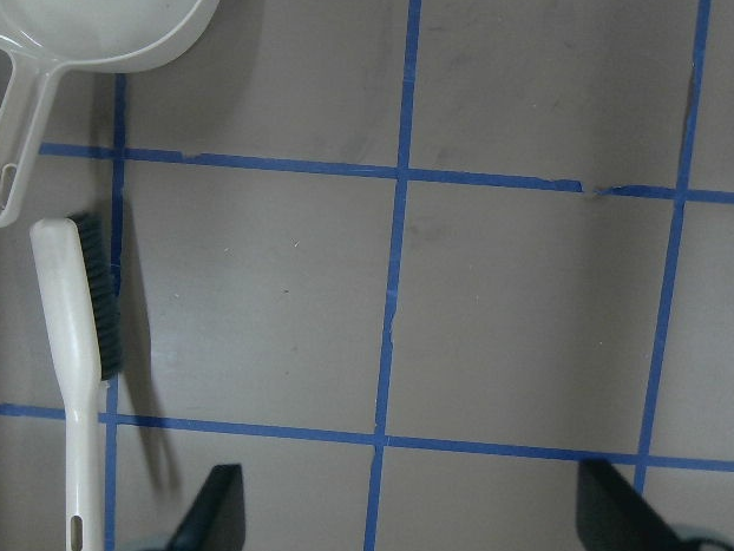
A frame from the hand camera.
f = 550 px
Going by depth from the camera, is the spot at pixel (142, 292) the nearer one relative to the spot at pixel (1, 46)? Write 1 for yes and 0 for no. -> 0
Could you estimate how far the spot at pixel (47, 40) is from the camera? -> 46.1 cm
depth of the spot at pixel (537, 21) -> 45.1 cm
